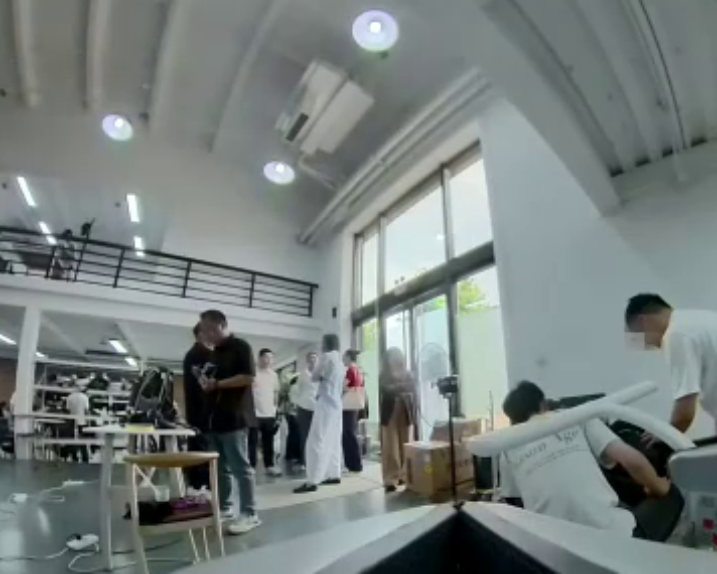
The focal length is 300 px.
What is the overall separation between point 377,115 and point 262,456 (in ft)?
17.16

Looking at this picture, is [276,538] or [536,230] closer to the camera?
[276,538]

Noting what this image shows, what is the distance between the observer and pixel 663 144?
4.818 ft

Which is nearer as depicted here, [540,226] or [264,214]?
[540,226]

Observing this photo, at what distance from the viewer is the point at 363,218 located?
225.90 inches

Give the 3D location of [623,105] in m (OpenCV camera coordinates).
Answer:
(1.533, -1.279, 1.377)

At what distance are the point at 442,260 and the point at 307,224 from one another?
3.78m

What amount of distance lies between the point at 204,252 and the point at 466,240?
4.63 m

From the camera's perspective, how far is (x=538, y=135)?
272.5cm

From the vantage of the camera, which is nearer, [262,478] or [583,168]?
[583,168]

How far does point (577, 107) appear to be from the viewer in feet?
4.95

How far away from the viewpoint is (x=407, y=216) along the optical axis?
16.291 feet

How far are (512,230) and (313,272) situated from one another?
4.60 metres

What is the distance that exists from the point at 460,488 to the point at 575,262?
2.31 meters

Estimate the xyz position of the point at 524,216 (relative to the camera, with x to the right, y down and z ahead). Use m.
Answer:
(1.555, -0.751, 2.682)

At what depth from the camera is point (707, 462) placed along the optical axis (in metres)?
0.07

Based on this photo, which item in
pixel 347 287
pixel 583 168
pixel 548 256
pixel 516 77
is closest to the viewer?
pixel 516 77

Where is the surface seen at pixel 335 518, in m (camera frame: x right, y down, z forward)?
(-0.292, 1.750, 2.006)

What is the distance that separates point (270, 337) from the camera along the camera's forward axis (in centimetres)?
584.0

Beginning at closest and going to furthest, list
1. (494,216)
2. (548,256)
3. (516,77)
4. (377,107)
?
(516,77) → (548,256) → (494,216) → (377,107)

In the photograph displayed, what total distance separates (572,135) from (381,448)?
3.22m

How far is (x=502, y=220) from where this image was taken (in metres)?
2.91

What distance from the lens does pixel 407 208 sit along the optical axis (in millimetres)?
5009
